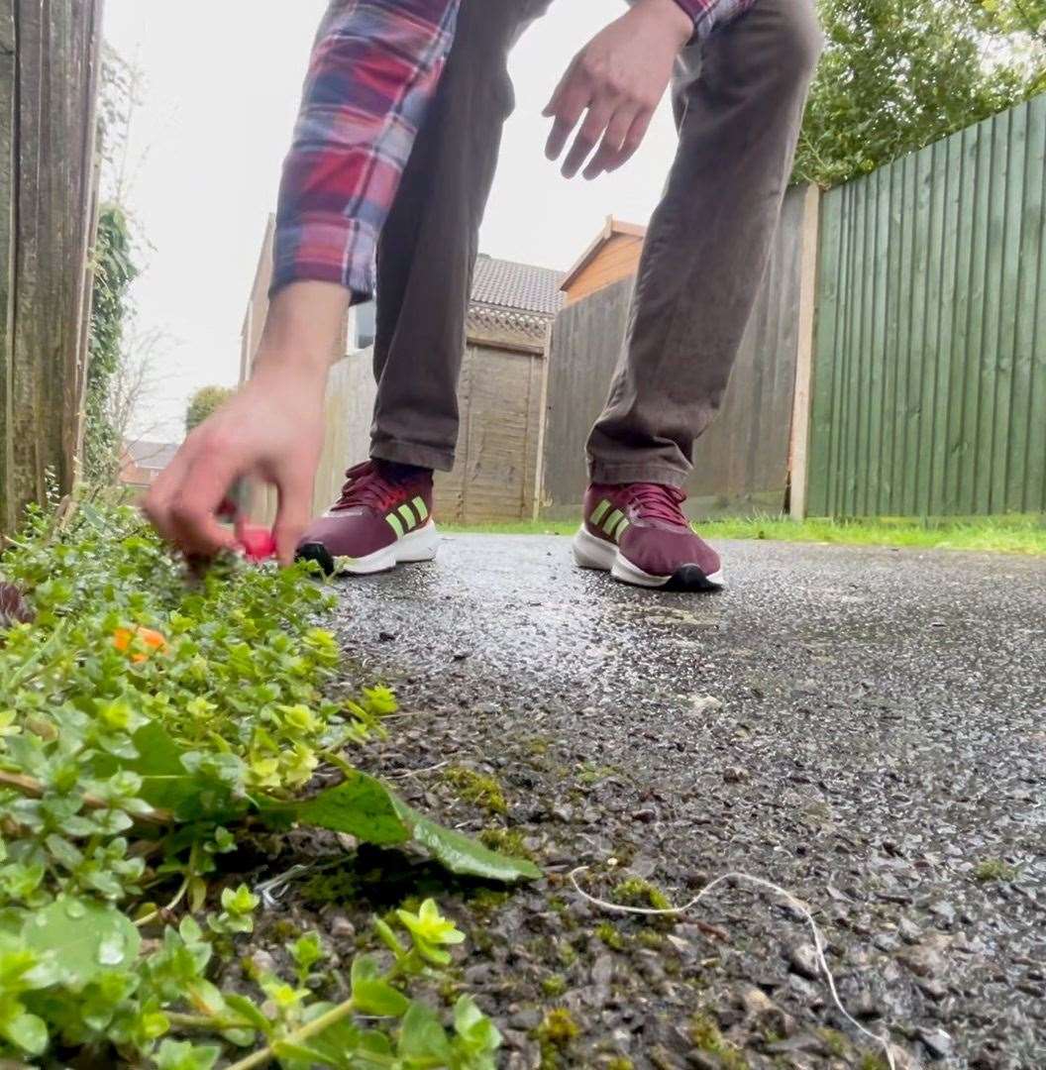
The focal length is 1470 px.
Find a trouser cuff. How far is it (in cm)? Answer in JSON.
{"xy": [636, 473], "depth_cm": 197.3}
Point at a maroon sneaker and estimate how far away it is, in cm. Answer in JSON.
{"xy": [645, 538], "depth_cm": 190.5}
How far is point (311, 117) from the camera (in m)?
1.540
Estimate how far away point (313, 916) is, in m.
1.271
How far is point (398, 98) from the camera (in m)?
1.557
